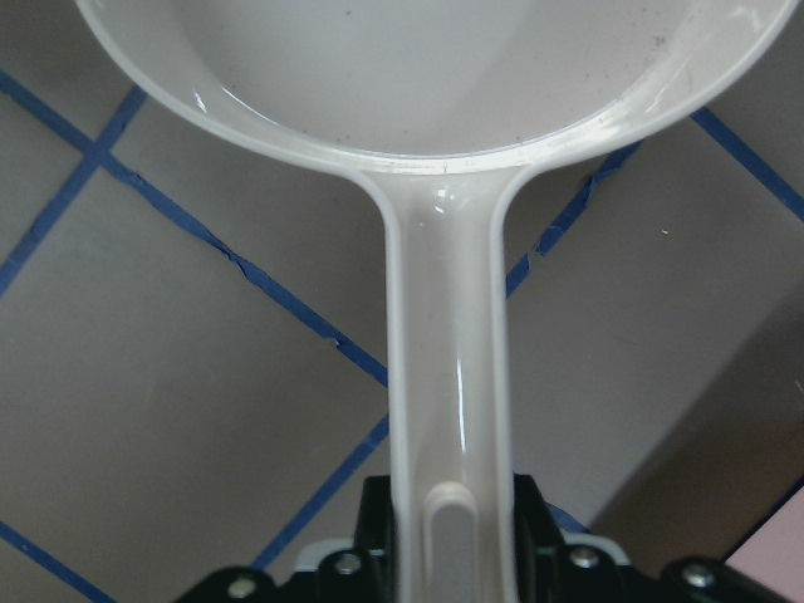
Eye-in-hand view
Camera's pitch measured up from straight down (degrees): 10 deg
